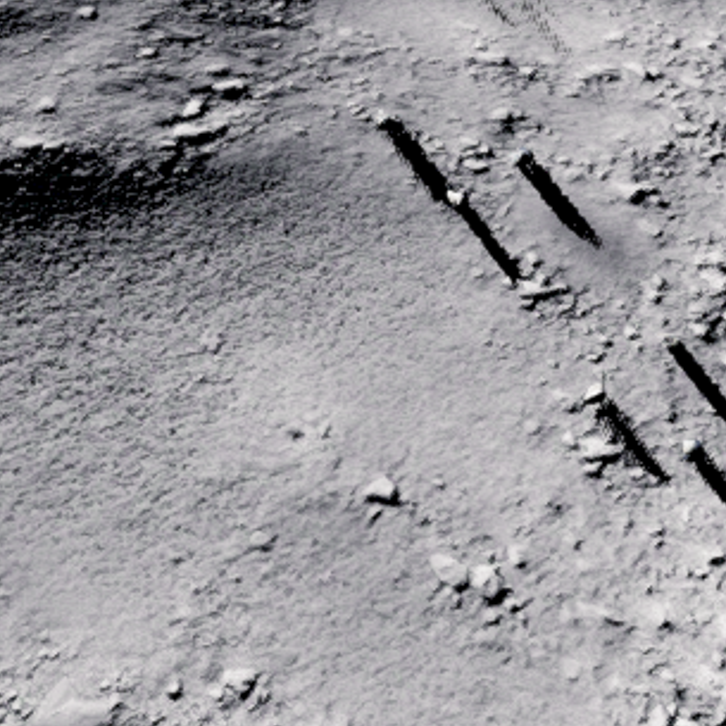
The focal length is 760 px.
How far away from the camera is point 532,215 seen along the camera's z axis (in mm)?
1695

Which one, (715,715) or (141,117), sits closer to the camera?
(715,715)

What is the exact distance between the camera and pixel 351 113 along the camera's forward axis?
184 centimetres

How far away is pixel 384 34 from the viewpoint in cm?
210

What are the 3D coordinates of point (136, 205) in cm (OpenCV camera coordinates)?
(-47, -32, 153)

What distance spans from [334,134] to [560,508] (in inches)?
39.8

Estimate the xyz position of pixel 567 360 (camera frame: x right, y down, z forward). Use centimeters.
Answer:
(37, 0, 144)

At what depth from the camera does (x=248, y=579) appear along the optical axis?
3.56ft

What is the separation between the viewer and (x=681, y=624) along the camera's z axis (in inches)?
45.3

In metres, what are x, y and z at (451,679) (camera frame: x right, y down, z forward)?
(0.12, 0.43, 1.05)

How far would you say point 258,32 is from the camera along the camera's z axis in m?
2.02

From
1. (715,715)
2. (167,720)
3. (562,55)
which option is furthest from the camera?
(562,55)

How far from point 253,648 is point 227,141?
113 cm

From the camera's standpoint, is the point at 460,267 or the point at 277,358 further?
the point at 460,267

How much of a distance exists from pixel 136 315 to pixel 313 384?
0.35m

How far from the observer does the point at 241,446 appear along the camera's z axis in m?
1.22

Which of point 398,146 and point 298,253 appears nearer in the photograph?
point 298,253

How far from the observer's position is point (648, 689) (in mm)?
1084

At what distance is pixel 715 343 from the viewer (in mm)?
1526

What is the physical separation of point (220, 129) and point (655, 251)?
100cm

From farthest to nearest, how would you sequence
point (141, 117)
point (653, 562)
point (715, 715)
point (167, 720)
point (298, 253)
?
point (141, 117)
point (298, 253)
point (653, 562)
point (715, 715)
point (167, 720)

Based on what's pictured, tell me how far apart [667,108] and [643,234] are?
545mm

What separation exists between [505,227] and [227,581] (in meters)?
0.97
